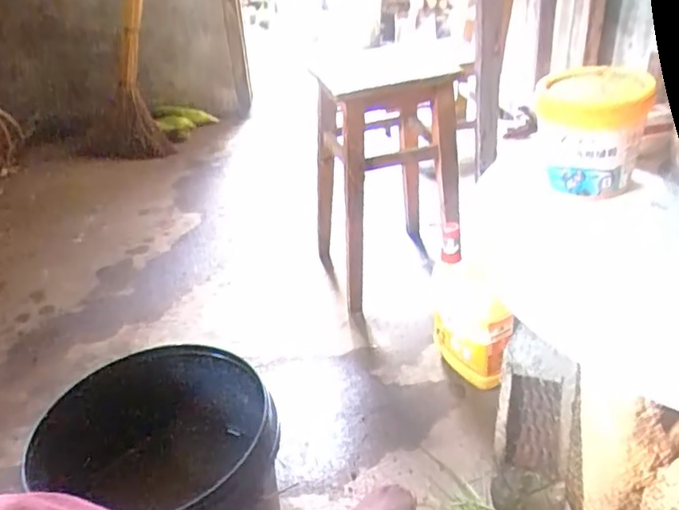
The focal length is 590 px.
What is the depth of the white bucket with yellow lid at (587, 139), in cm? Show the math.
Edges: (594, 66), (594, 198)
Physical size ≈ 15.2 cm
Size in pixels = 198 − 66 = 132 px
Distance from the camera = focal length × physical size / size in pixels = 590 × 15.2 / 132 = 67.9 cm
